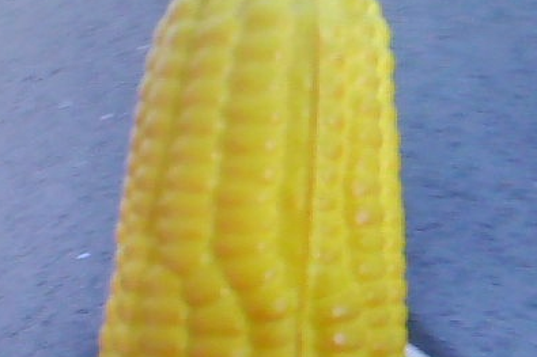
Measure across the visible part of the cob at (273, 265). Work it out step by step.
Actual span ≈ 4.3 cm
Edge pixels: (116, 261), (405, 270)
Span in the image = √((405 − 116)² + (270 − 261)²) = 289 px
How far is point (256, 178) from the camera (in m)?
0.086
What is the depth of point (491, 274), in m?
0.273
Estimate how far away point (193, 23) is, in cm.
9.2
